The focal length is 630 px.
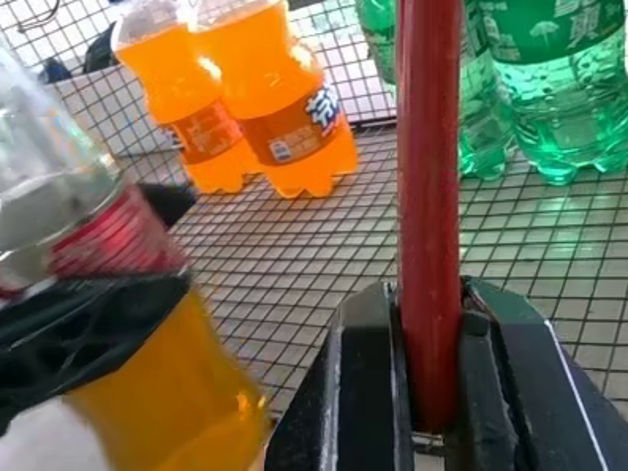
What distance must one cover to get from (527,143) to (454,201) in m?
0.246

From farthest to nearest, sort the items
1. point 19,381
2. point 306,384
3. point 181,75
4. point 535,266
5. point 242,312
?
point 181,75
point 242,312
point 535,266
point 19,381
point 306,384

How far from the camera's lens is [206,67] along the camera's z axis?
0.428 m

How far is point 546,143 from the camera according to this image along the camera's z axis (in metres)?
0.292

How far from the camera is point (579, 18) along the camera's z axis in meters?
0.253

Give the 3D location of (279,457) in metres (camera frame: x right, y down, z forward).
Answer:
(-0.003, 0.023, 0.064)

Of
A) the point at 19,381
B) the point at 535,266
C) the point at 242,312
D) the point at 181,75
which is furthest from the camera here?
the point at 181,75

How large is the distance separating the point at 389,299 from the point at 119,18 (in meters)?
0.399

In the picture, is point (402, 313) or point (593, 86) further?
point (593, 86)

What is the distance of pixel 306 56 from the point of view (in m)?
0.369

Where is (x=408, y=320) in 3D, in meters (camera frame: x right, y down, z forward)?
(0.012, 0.010, 0.075)

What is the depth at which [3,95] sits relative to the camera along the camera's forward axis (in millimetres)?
179

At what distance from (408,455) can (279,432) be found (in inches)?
0.56

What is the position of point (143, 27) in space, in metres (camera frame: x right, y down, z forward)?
(-0.112, -0.137, 0.420)

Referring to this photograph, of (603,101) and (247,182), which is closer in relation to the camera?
(603,101)

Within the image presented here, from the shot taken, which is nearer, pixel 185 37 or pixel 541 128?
pixel 541 128

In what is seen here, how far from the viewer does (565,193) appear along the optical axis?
0.979 feet

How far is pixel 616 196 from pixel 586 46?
0.070m

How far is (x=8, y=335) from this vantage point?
0.155 m

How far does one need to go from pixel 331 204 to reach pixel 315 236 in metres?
0.034

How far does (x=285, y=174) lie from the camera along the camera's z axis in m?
0.392

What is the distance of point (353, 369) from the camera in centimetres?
7.1

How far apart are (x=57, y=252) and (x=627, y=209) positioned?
23.0cm
